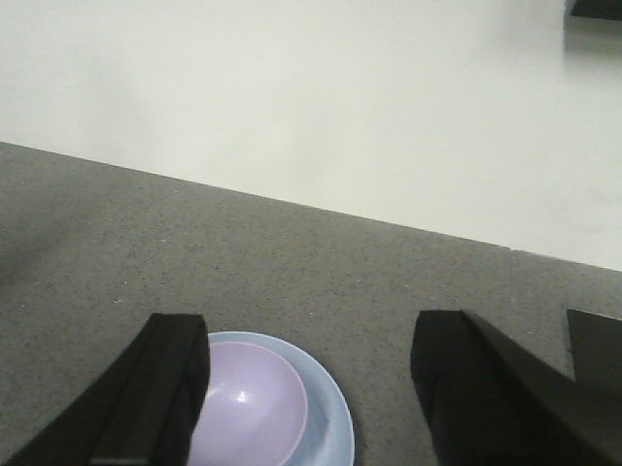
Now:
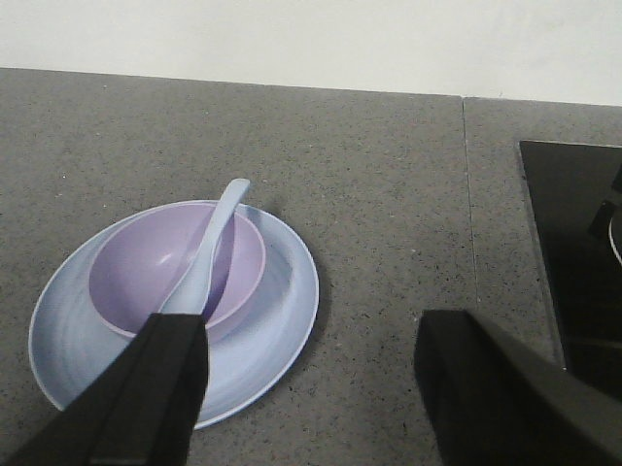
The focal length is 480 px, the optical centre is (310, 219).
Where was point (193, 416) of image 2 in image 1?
on the gripper
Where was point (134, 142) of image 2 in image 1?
[194, 253]
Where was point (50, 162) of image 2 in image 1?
[115, 264]
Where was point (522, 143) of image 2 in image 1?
[570, 311]
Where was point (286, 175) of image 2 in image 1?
[331, 310]
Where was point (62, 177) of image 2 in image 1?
[124, 282]
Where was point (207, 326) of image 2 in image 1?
out of view
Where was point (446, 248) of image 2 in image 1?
hidden
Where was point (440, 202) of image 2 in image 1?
hidden
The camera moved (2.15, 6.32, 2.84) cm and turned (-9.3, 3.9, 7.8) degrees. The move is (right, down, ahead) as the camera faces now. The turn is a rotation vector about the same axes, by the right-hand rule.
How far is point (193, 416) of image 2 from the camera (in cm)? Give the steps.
Same point in image 1: it moves with the camera, so can't triangulate
Depth ~ 10.1 cm
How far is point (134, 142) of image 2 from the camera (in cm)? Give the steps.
Same point in image 1: (194, 253)
Lens distortion: small
Corrected for the turn = (194, 253) rotated by (9.3, -3.9, -7.8) degrees = (159, 193)
Disparity in y = 193 - 142 = 51 px
Pixels from centre = 193 - 219 = -26 px
Depth = (focal length * move down - pixels from centre * move ahead) / disparity = (480 * 6.32 - (-26) * 2.84) / 51 = (3033.6 - (-73.84)) / 51 = 3107.44 / 51 = 60.9 cm
